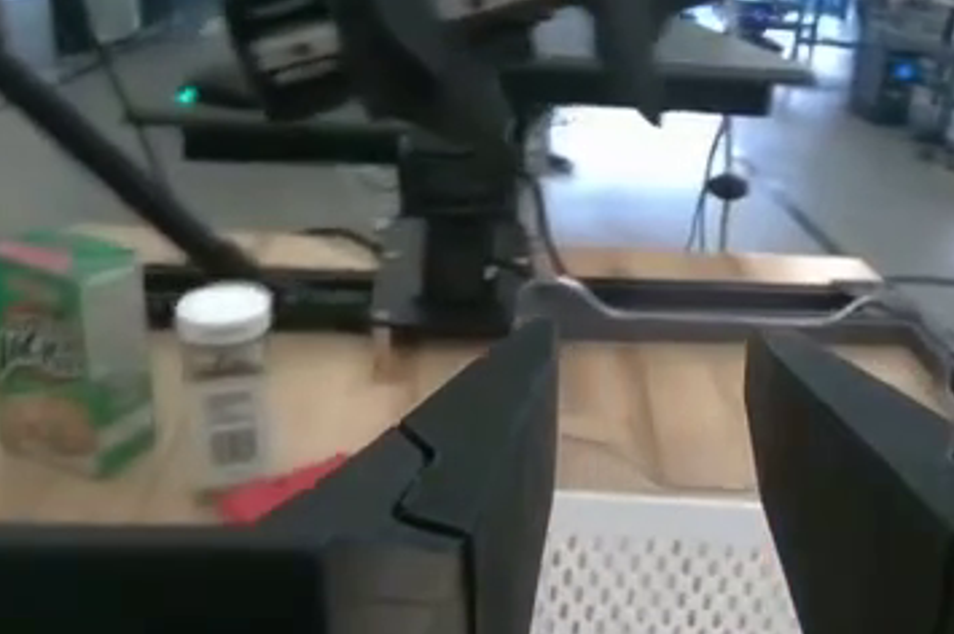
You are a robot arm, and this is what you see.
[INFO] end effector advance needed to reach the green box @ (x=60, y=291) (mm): 293
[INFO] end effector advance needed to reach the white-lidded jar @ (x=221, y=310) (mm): 293
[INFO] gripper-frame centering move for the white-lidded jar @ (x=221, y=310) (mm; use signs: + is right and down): (-194, 148)
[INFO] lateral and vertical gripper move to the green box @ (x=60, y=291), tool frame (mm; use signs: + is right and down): (-274, 137)
